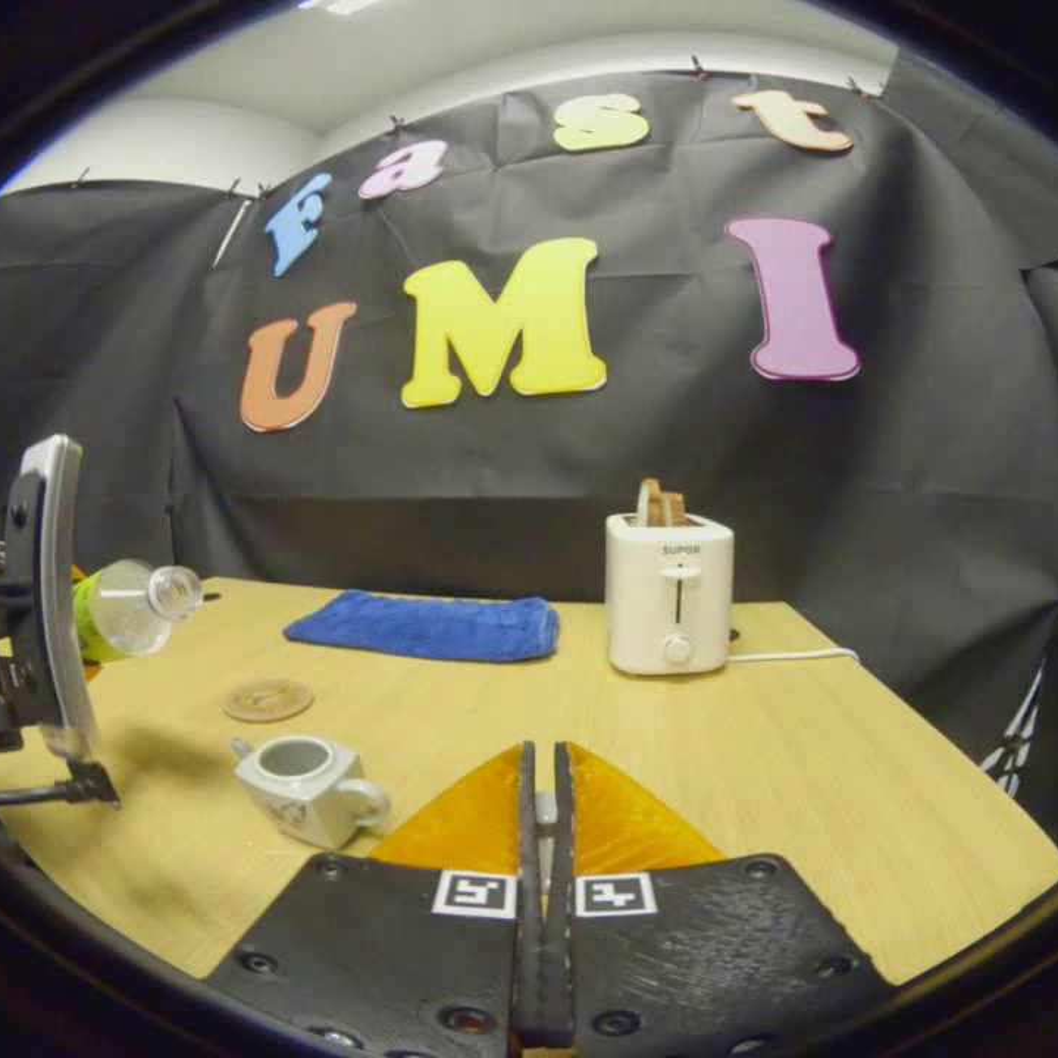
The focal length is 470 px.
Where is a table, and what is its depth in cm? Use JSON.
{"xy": [783, 764], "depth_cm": 27.1}
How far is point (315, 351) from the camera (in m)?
0.801
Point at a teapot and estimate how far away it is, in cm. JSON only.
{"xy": [310, 786], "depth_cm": 17.7}
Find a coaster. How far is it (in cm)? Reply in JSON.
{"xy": [268, 700], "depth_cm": 36.0}
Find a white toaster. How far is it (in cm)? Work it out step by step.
Pixel: (669, 592)
Edge pixels: (604, 594), (731, 594)
Apparent span = 731 − 604 = 127 px
Actual span ≈ 12.7 cm
Depth = focal length × actual span ÷ apparent span = 470 × 12.7 ÷ 127 = 47.0 cm
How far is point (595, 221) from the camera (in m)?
0.613
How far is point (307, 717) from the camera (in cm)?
34.7
